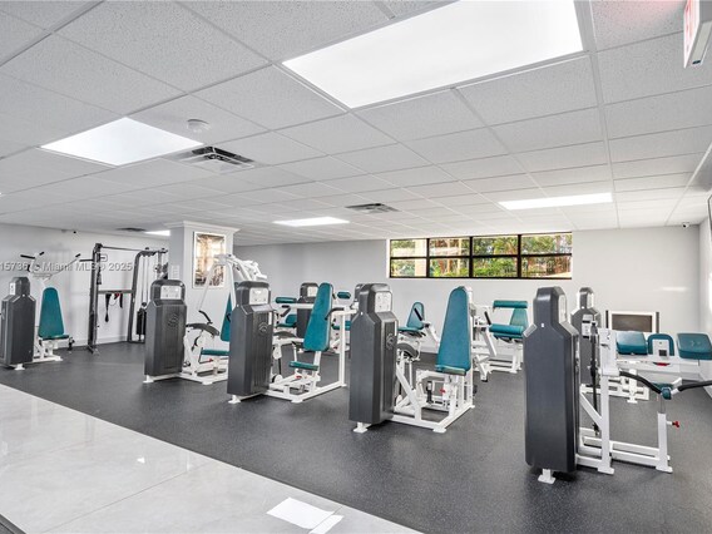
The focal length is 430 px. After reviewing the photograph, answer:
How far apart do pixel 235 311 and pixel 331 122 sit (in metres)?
3.03

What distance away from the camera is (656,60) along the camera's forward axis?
1903 millimetres

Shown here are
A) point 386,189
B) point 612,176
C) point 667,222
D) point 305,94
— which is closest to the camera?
point 305,94

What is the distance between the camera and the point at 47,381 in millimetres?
5961

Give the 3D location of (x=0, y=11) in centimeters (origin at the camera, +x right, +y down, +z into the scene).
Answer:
(-137, -98, 173)

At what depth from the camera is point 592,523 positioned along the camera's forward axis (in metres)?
2.47

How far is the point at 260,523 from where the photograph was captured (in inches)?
96.8

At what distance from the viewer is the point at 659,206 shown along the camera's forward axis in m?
5.16

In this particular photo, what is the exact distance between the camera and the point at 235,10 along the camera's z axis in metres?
1.69

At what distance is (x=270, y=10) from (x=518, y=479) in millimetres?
3213

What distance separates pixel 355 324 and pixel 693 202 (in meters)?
4.19

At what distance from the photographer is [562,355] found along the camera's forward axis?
3030 millimetres

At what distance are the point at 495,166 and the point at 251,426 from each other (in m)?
3.26

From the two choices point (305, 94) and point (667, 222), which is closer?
point (305, 94)

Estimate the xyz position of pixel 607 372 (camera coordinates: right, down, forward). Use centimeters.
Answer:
(185, 78, 313)

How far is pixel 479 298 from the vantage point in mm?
8645

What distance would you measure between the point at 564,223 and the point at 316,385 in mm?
4582

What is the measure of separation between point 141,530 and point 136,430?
5.99 feet

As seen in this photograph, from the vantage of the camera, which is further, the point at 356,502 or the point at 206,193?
the point at 206,193

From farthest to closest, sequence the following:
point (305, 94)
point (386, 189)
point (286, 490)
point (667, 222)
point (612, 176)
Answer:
point (667, 222), point (386, 189), point (612, 176), point (286, 490), point (305, 94)

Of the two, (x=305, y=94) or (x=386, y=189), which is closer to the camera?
(x=305, y=94)

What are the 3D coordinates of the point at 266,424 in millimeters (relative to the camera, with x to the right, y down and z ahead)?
(-860, 1518, 4224)

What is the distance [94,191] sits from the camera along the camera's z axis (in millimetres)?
5060
